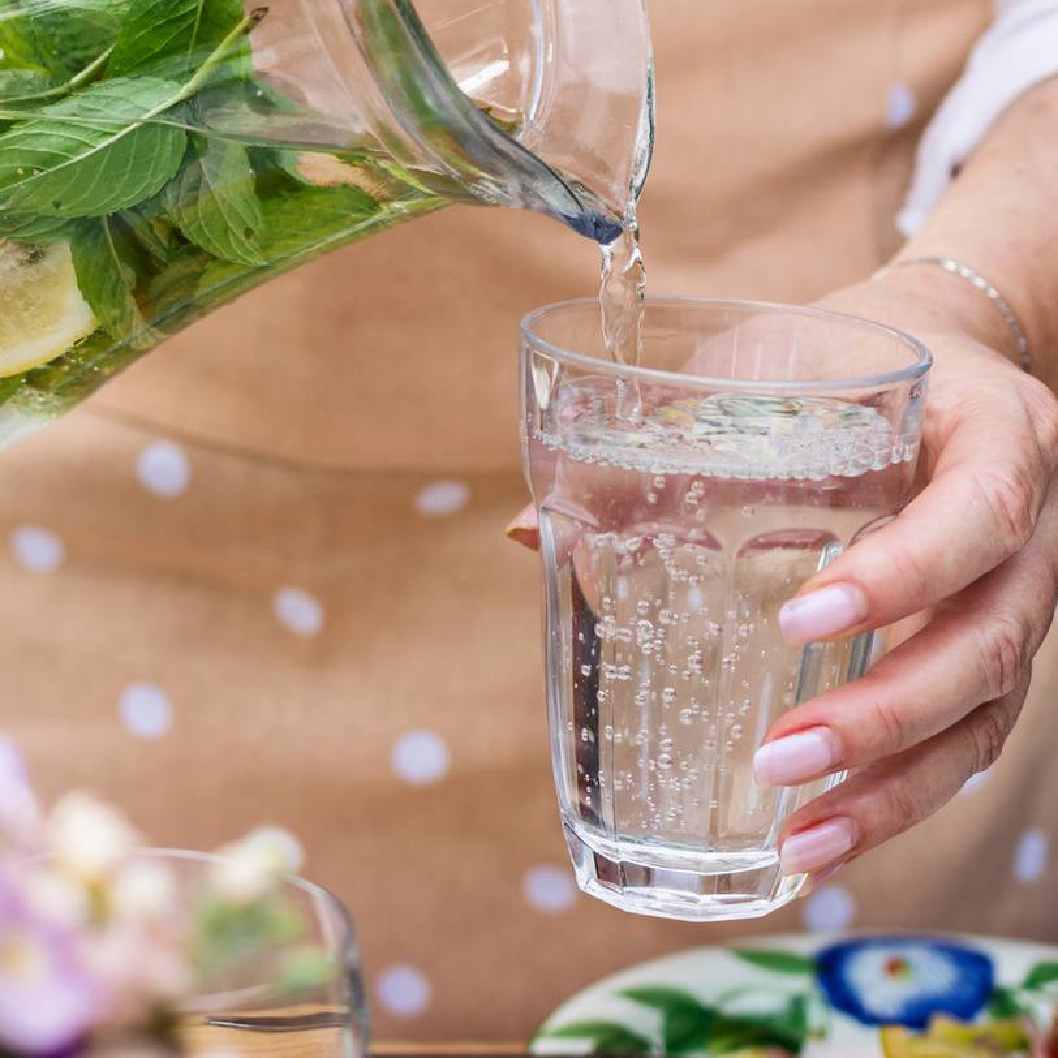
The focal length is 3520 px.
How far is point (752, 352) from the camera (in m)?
0.721
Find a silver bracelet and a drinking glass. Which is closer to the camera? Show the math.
Silver bracelet: at (981, 288), depth ≈ 80.0 cm
Drinking glass: at (699, 568), depth ≈ 68.6 cm
Depths: 68.6 < 80.0
Closer to the camera: drinking glass
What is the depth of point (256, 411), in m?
0.903
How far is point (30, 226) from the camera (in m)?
0.644
